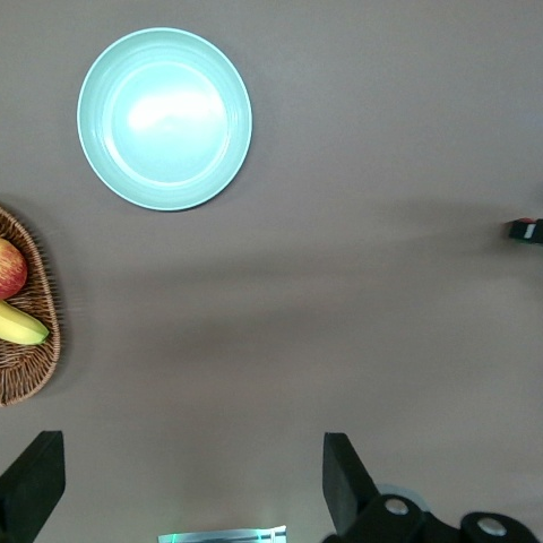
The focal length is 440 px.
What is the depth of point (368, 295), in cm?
57.1
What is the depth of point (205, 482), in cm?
63.9
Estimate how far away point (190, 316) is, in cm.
57.7
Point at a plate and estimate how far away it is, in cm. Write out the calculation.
Pixel: (165, 113)
Endpoints: (100, 55), (227, 182)
Span in the image = √((227 - 100)² + (182 - 55)²) = 180 px
Physical span ≈ 19.7 cm
Depth = focal length · physical span / span in the image = 440 · 19.7 / 180 = 48.2 cm
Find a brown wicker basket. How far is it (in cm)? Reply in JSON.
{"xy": [19, 370], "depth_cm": 58.3}
